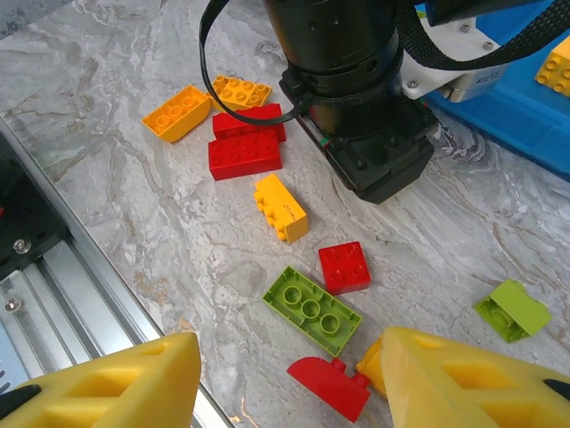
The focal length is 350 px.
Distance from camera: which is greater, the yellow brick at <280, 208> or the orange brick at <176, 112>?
orange brick

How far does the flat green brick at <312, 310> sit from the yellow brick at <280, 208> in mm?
78

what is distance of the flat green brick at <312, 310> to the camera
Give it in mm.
241

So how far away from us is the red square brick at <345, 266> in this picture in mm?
250

